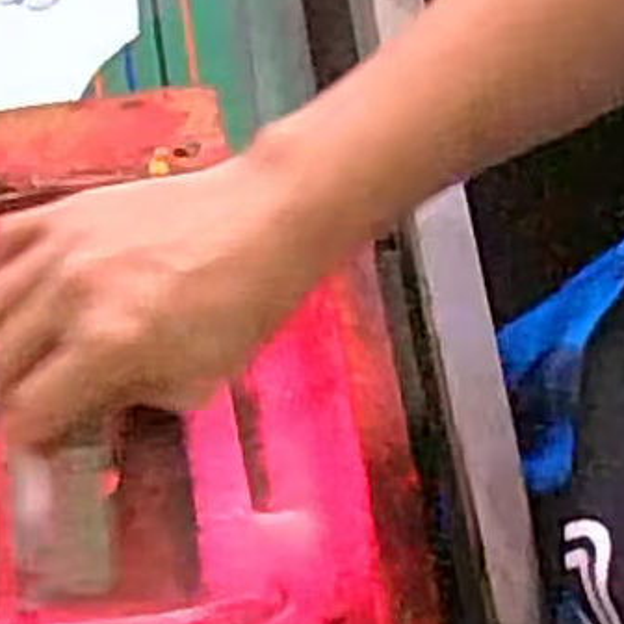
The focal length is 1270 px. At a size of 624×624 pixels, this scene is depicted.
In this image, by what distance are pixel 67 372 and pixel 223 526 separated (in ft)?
0.490

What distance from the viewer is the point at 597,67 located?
1.485 feet

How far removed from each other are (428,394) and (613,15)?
189mm

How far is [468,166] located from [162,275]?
11.8 centimetres

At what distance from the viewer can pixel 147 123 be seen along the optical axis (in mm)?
538

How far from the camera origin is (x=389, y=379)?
542 mm

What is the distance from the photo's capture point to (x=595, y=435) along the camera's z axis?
58.4cm

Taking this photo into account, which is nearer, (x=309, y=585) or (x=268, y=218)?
(x=268, y=218)

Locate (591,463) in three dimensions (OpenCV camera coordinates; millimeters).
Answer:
(122, 66, 580)

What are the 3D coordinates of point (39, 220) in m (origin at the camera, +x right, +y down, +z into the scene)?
(-0.101, -0.034, 0.464)

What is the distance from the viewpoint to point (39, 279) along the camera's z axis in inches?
17.67

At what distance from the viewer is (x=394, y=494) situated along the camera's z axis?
1.745ft

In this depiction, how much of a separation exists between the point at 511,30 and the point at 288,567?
0.245 metres

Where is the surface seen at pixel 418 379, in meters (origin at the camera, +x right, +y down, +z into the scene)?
(0.045, 0.029, 0.558)

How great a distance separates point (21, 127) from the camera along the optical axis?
52.7 cm

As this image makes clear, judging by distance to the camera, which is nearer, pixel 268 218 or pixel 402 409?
pixel 268 218

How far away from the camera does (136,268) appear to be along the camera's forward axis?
1.435 feet

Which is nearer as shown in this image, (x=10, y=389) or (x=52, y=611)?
(x=10, y=389)

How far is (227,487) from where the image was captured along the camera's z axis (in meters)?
0.556

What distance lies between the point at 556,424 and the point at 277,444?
0.137m
